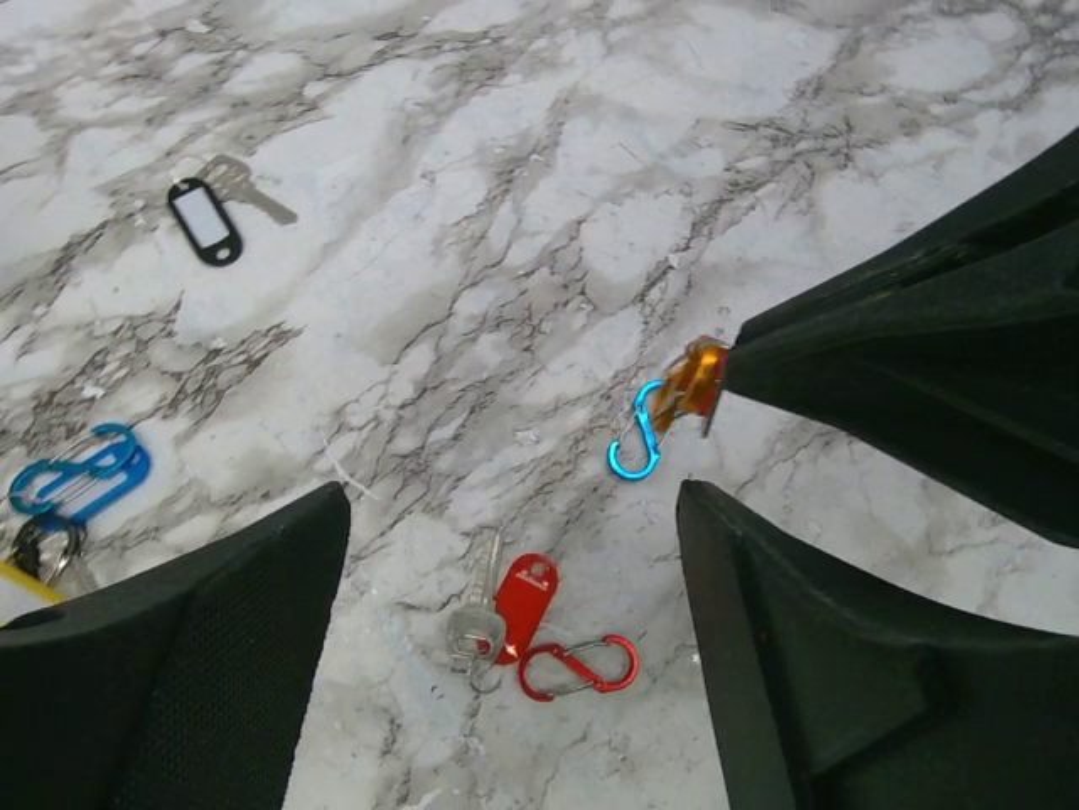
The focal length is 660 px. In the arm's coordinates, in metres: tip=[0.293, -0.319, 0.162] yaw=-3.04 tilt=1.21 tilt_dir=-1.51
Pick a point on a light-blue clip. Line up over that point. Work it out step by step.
Light-blue clip: at (636, 431)
Spot straight below the gripper: (487, 565)
Error right in the image ~ 0.069 m
Error up in the image ~ 0.063 m
Image right, in the arm's axes = (cos(yaw), sin(yaw)) = (cos(-3.04), sin(-3.04)) = (-0.995, -0.101)
Image up, in the arm's axes = (-sin(yaw), cos(yaw)) = (0.101, -0.995)
Move = error right * image right + error up * image up = 0.069 * (-0.995, -0.101) + 0.063 * (0.101, -0.995) = (-0.062, -0.070) m
Goal = tip + move = (0.293, -0.319) + (-0.062, -0.070) = (0.231, -0.389) m
Length of the move = sqrt((-0.062)**2 + (-0.070)**2) = 0.094 m
Lined up before moving (within 0.02 m)? 0.094 >= 0.02, so no
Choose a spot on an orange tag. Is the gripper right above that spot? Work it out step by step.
Orange tag: at (695, 380)
Spot straight below the gripper: (487, 565)
Error right in the image ~ 0.048 m
Error up in the image ~ 0.033 m
Image right, in the arm's axes = (cos(yaw), sin(yaw)) = (cos(-3.04), sin(-3.04)) = (-0.995, -0.101)
Image up, in the arm's axes = (-sin(yaw), cos(yaw)) = (0.101, -0.995)
Move = error right * image right + error up * image up = 0.048 * (-0.995, -0.101) + 0.033 * (0.101, -0.995) = (-0.044, -0.038) m
Goal = tip + move = (0.293, -0.319) + (-0.044, -0.038) = (0.249, -0.357) m
Length of the move = sqrt((-0.044)**2 + (-0.038)**2) = 0.058 m
Lined up (within 0.02 m)? 0.058 >= 0.02, so no
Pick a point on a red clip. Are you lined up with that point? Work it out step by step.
Red clip: at (579, 667)
Spot straight below the gripper: (487, 565)
Error right in the image ~ 0.039 m
Error up in the image ~ -0.041 m
Image right, in the arm's axes = (cos(yaw), sin(yaw)) = (cos(-3.04), sin(-3.04)) = (-0.995, -0.101)
Image up, in the arm's axes = (-sin(yaw), cos(yaw)) = (0.101, -0.995)
Move = error right * image right + error up * image up = 0.039 * (-0.995, -0.101) + (-0.041) * (0.101, -0.995) = (-0.043, 0.037) m
Goal = tip + move = (0.293, -0.319) + (-0.043, 0.037) = (0.250, -0.282) m
Length of the move = sqrt((-0.043)**2 + 0.037**2) = 0.057 m
Lined up (within 0.02 m)? 0.057 >= 0.02, so no
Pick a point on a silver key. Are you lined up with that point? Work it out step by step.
Silver key: at (477, 616)
Spot straight below the gripper: (487, 565)
Error right in the image ~ -0.003 m
Error up in the image ~ -0.021 m
Image right, in the arm's axes = (cos(yaw), sin(yaw)) = (cos(-3.04), sin(-3.04)) = (-0.995, -0.101)
Image up, in the arm's axes = (-sin(yaw), cos(yaw)) = (0.101, -0.995)
Move = error right * image right + error up * image up = -0.003 * (-0.995, -0.101) + (-0.021) * (0.101, -0.995) = (0.001, 0.021) m
Goal = tip + move = (0.293, -0.319) + (0.001, 0.021) = (0.294, -0.298) m
Length of the move = sqrt(0.001**2 + 0.021**2) = 0.021 m
Lined up (within 0.02 m)? 0.021 >= 0.02, so no
